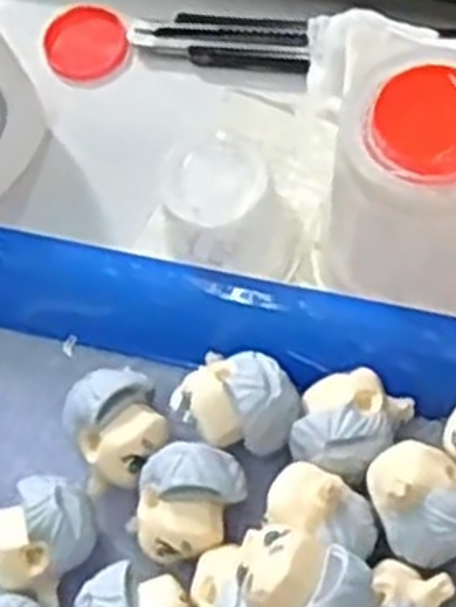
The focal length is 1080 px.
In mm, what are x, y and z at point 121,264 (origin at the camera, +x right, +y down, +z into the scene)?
(-26, -10, 268)

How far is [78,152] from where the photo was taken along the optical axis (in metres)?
0.319

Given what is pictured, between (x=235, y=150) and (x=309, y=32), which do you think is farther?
(x=309, y=32)

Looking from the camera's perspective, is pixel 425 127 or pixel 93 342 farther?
pixel 93 342

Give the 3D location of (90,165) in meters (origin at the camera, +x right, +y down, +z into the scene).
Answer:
(-0.040, -0.041, 0.316)

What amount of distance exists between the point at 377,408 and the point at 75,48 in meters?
0.156

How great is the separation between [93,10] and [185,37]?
0.034 metres

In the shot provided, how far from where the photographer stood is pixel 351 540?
0.233 meters

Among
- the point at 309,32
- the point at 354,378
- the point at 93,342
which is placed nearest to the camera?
the point at 354,378

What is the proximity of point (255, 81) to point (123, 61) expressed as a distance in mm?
42

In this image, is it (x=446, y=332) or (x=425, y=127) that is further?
(x=446, y=332)

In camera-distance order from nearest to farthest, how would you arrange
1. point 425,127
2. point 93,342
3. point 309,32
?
point 425,127 → point 93,342 → point 309,32

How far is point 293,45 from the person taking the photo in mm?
316

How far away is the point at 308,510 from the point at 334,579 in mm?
20

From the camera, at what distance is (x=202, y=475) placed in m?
0.242

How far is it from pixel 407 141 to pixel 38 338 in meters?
0.116

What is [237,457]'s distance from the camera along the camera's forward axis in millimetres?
255

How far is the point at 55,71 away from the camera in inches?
12.99

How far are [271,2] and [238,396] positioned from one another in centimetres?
14.3

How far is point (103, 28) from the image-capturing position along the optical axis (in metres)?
0.334

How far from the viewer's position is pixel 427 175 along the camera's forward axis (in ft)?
0.736

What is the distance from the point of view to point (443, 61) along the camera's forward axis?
9.18 inches

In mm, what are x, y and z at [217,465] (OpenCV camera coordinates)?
(-2, 37, 247)
